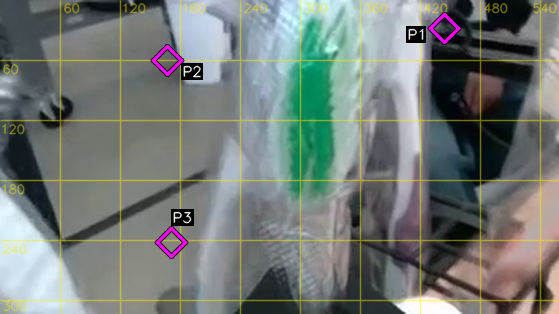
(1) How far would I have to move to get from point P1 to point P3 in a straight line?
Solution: Measured in 3D, the distance from point P1 to point P3 is 133cm.
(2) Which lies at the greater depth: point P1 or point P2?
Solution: Between point P1 and point P2, the more distant from the lens is point P2.
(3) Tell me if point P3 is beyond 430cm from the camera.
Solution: nope
